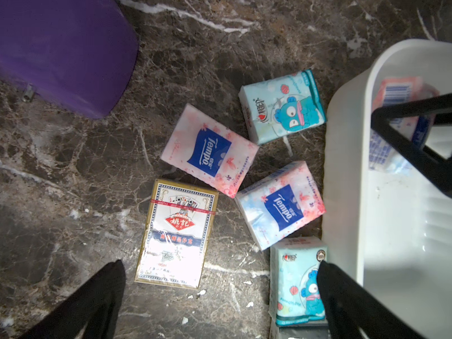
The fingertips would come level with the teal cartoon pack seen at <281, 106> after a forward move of 0.12 m.
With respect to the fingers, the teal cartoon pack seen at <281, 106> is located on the right.
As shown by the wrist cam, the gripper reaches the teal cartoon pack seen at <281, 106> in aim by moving up.
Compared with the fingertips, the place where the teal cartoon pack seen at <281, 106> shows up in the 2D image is higher.
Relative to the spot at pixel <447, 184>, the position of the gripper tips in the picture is lower.
